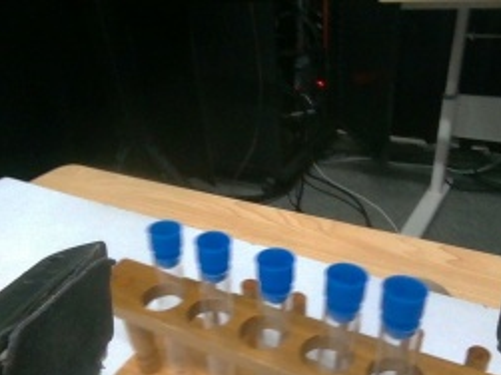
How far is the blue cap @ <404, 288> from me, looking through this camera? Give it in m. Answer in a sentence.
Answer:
From where the picture was taken, the blue cap @ <404, 288> is about 0.16 metres away.
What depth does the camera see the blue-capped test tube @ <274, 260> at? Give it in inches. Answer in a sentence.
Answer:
Relative to the camera, the blue-capped test tube @ <274, 260> sits at a depth of 7 inches.
